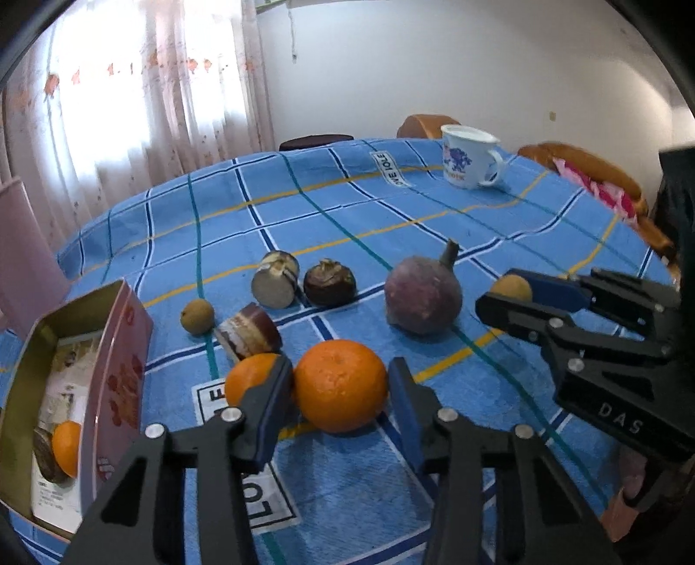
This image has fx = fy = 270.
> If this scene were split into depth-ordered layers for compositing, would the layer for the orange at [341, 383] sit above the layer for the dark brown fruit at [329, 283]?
Yes
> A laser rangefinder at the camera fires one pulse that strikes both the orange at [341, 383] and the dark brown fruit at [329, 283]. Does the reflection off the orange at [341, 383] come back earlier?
Yes
